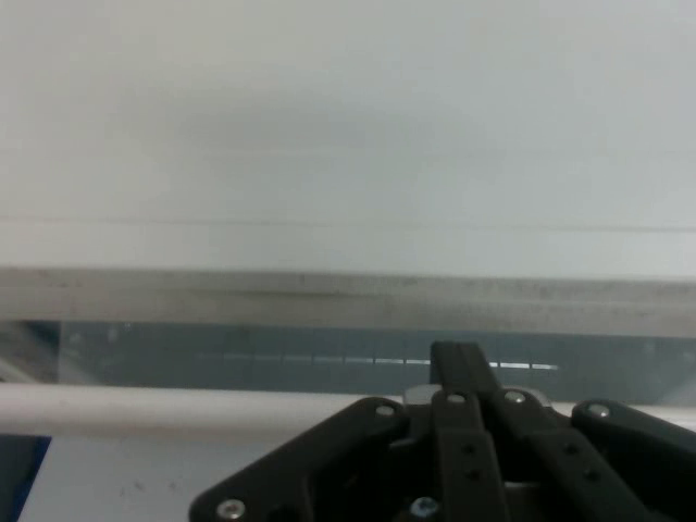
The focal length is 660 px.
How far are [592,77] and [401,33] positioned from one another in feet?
0.275

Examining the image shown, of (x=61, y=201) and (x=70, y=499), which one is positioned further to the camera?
(x=70, y=499)

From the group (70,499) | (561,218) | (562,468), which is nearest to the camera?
(562,468)

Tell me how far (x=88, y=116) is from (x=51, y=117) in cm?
1.6

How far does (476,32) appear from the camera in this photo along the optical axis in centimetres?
29.1

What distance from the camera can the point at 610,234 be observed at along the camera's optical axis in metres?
0.255

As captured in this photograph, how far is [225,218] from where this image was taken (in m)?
0.264

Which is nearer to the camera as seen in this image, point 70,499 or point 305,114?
point 305,114

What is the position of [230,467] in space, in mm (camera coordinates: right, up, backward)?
(-91, -160, -510)

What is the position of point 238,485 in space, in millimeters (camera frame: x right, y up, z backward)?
(-18, -37, -108)

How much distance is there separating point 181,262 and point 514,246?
13.0 cm

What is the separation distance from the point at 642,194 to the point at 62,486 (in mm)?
464

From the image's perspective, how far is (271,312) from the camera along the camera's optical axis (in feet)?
0.902

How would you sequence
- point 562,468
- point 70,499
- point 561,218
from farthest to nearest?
point 70,499 > point 561,218 > point 562,468

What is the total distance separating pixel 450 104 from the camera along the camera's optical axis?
28.0 centimetres

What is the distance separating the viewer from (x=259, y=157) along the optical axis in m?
0.275

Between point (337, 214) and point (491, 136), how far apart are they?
2.85 inches

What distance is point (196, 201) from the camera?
26.8 cm

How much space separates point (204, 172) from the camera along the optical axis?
0.274m

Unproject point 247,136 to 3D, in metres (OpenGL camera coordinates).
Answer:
(-0.043, 0.053, -0.279)

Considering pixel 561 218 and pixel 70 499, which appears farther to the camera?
pixel 70 499

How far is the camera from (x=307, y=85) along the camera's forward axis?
11.33 inches

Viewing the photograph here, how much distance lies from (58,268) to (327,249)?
0.348ft
